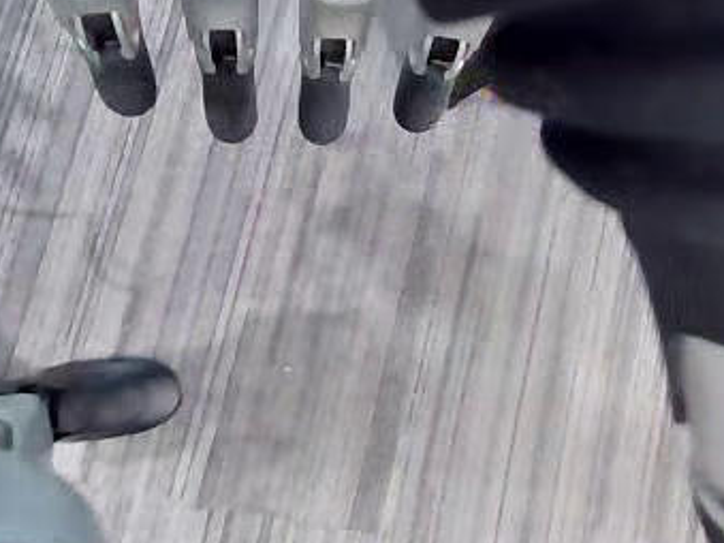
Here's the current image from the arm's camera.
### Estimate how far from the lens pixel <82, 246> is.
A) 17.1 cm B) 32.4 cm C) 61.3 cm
C) 61.3 cm

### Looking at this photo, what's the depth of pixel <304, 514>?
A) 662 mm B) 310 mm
A) 662 mm

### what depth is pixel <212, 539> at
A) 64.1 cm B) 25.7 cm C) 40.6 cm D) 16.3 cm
A) 64.1 cm

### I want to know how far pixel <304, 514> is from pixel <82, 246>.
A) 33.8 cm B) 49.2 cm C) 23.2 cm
A) 33.8 cm

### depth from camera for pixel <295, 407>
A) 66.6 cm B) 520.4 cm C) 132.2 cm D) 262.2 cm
A) 66.6 cm

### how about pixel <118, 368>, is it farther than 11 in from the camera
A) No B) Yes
B) Yes

